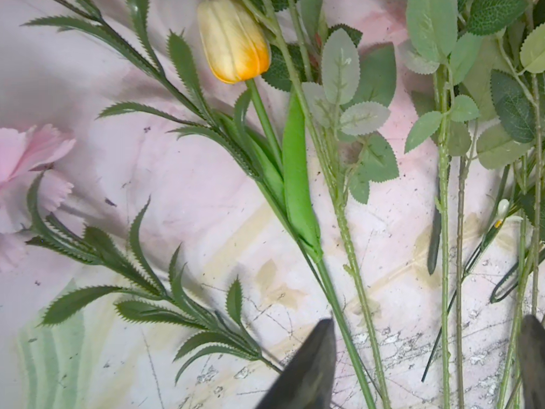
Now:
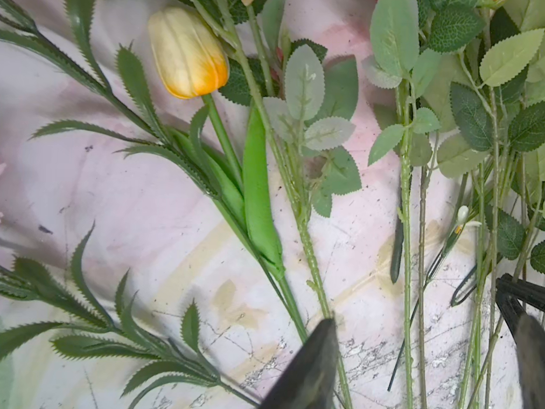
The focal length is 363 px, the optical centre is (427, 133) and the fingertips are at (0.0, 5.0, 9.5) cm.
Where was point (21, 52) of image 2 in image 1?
[89, 39]
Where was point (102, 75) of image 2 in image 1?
[157, 60]
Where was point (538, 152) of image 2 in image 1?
out of view
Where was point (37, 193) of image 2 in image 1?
[104, 169]
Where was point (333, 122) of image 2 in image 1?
[369, 106]
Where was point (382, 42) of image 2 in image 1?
[419, 26]
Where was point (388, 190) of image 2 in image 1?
[426, 180]
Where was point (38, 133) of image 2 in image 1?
[103, 114]
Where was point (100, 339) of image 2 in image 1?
[155, 306]
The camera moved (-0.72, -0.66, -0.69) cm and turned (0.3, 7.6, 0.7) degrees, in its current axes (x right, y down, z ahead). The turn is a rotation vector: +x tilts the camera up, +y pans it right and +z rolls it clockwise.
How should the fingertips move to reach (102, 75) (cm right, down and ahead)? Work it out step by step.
Same point in image 1: (157, 60)
Lens distortion: small
Without the rotation = (157, 60) rotated by (-0.3, -7.6, -0.7) degrees = (73, 57)
Parallax in x = 73 − 102 = -29 px
Pixels from centre = 73 − 427 = -354 px
Depth = (focal length × move right − pixels from centre × move ahead) ÷ parallax = (363 × (-0.72) − (-354) × (-0.69)) ÷ (-29) = (-261.36 − 244.26) ÷ (-29) = -505.62 ÷ (-29) = 17.4 cm
Right of the camera ≈ -15.6 cm
Down from the camera ≈ -2.6 cm
From the fingertips = (right, down, depth) − fingertips = (-15.6, -2.6, 17.4) − (0.0, 5.0, 9.5) = (-15.6, -7.6, 7.9) cm
Is that point where the fingertips would close? no
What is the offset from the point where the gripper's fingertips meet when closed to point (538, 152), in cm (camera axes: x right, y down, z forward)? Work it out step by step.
Same point in image 1: out of view, so can't triangulate
Depth by eye ≈ 28.4 cm
Right of the camera = (x − centre x) × depth ÷ focal length = (538 − 427) × 28.4 ÷ 363 = 8.7 cm
Down from the camera = (y − centre y) × depth ÷ focal length = (152 − 133) × 28.4 ÷ 363 = 1.5 cm
From the fingertips = (right, down, depth) − fingertips = (8.7, 1.5, 28.4) − (0.0, 5.0, 9.5) = (8.7, -3.5, 18.9) cm
Is that point where the fingertips would close? no
